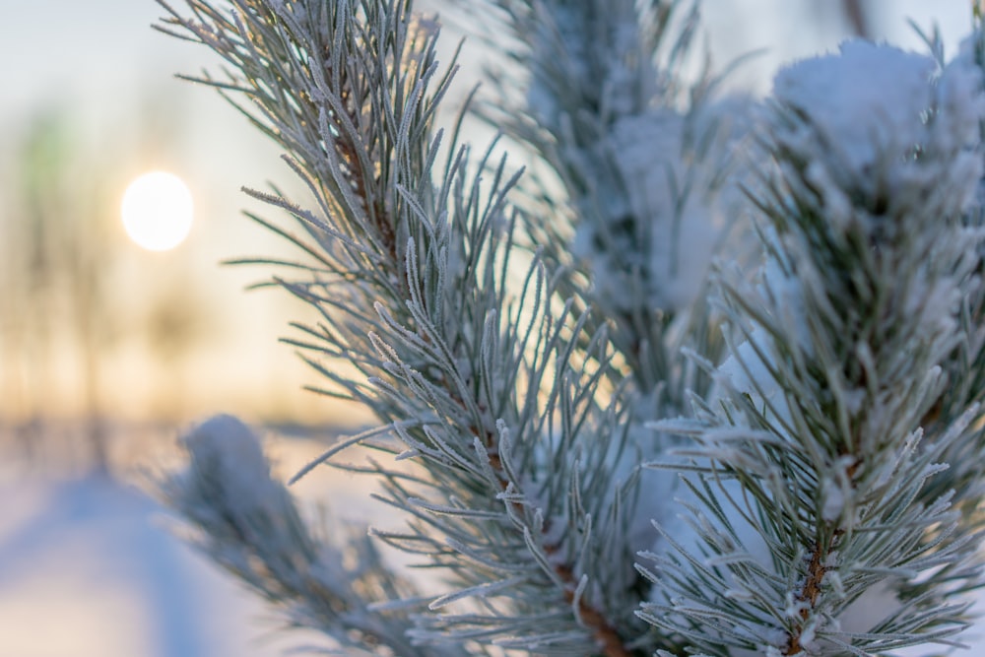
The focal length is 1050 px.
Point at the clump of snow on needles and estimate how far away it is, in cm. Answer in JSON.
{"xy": [862, 97], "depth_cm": 36.3}
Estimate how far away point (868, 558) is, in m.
0.46
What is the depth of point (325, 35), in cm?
49.0
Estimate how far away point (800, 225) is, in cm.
37.8
